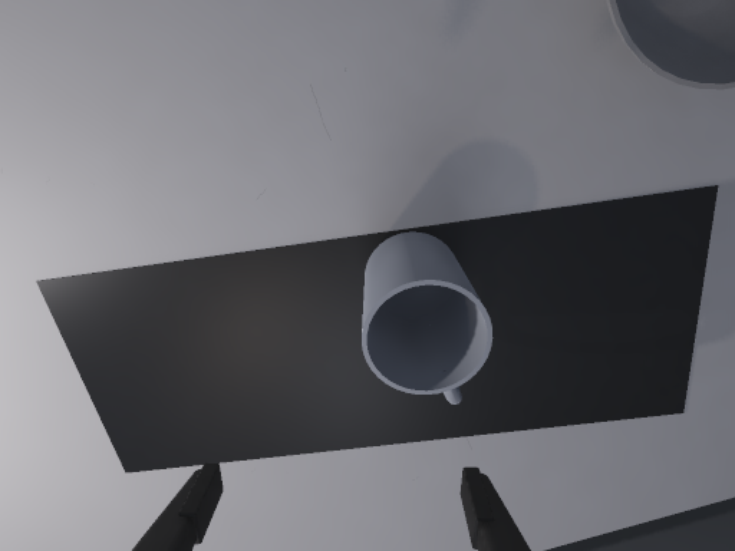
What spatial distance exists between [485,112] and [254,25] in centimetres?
16.6

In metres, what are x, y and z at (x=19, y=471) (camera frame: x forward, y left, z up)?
(0.413, 0.348, -0.196)

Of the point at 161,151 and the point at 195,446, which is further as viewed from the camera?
the point at 195,446

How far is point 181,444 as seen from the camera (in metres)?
0.396

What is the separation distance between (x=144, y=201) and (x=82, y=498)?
331 mm

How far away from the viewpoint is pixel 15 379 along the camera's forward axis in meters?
0.374

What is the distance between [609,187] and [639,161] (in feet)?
0.084

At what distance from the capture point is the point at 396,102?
287 mm

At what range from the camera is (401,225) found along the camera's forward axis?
0.319m

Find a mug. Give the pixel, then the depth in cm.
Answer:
[422,319], 33.6 cm

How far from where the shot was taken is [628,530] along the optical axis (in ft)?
1.932

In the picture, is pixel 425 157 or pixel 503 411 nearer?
pixel 425 157

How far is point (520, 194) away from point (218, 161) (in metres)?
0.224

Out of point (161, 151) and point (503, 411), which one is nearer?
point (161, 151)

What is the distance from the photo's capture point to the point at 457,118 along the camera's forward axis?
0.290 meters

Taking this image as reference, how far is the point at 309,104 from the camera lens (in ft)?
0.946

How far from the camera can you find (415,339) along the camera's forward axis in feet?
1.012

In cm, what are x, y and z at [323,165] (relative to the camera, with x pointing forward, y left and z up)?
(30.3, 3.2, 8.1)
